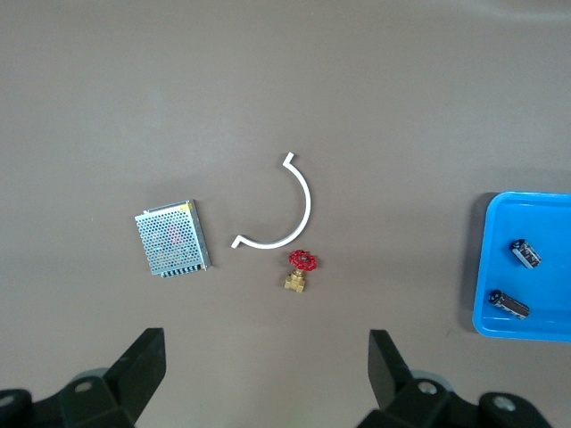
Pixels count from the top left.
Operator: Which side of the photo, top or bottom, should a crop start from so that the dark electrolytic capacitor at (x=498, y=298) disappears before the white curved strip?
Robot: bottom
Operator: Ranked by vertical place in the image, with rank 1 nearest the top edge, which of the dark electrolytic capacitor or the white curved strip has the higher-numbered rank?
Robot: the dark electrolytic capacitor
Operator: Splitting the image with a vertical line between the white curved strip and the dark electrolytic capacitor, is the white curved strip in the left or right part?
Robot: left
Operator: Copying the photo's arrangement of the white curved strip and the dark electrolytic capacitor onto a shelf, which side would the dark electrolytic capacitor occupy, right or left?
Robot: right
